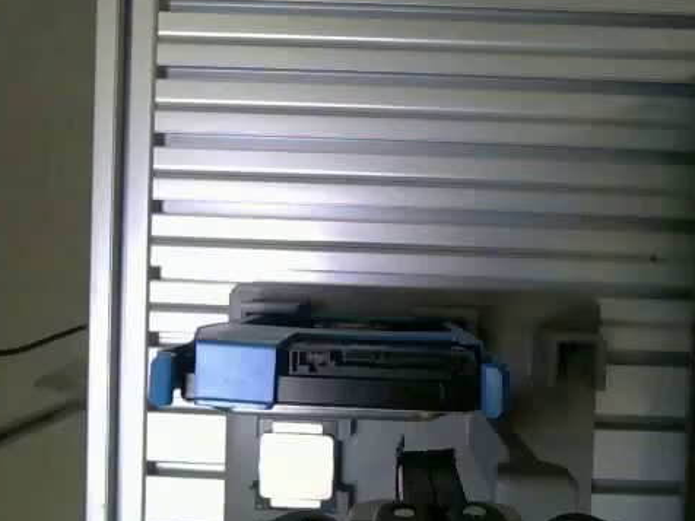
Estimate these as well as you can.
Query: What's the distance from my viewpoint to the disk @ (339,367)? Roughly is fine. Write numbers in words.
Result: One hundred eighty-seven millimetres.
Query: Please tell me the depth of the surface at (286,3) as seen from the camera. Roughly is fine. Write numbers in words.
Result: Three hundred fifty millimetres.
Query: Does the camera see the surface at (213,187) from a shorter distance than the surface at (424,374)? Reply YES or NO.
Result: NO.
Query: Quick one: depth of the surface at (335,358)? Roughly is fine. Write numbers in words.
Result: One hundred eighty-eight millimetres.
Query: In terms of distance to the camera, which is greater: the surface at (259,350) or the surface at (465,326)?
Result: The surface at (465,326).
Query: Please give distance of the surface at (465,326) from the disk @ (339,367). Roughly is fine. Write numbers in words.
Result: One hundred forty-two millimetres.
